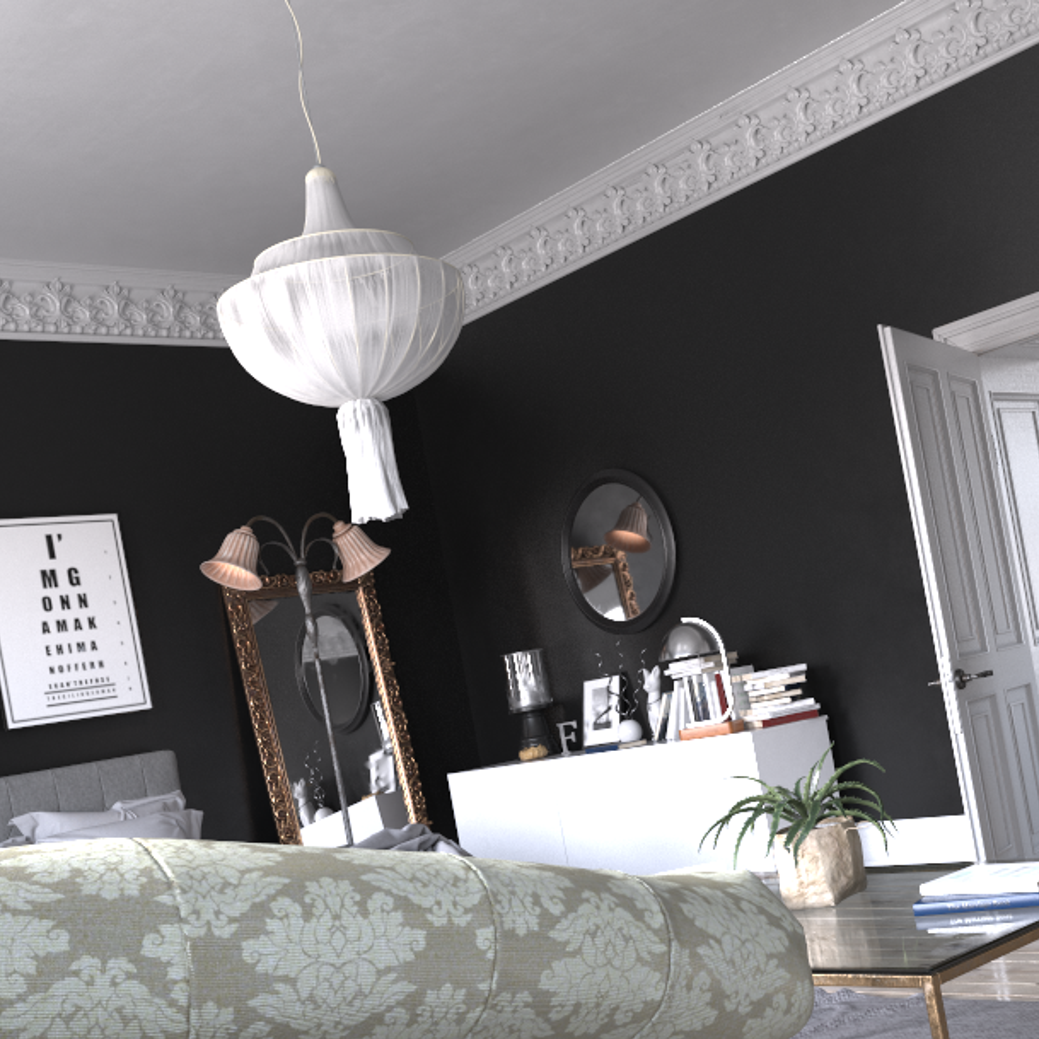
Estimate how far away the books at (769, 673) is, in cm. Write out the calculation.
Endpoints: (730, 673), (806, 670)
Real span ~ 37.6 cm
Apparent span = sqrt((806 - 730)**2 + (673 - 670)**2) = 76 px
Focal length ~ 1510 px
Distance from the camera = focal length * real span / apparent span = 1510 * 37.6 / 76 = 747.1 cm
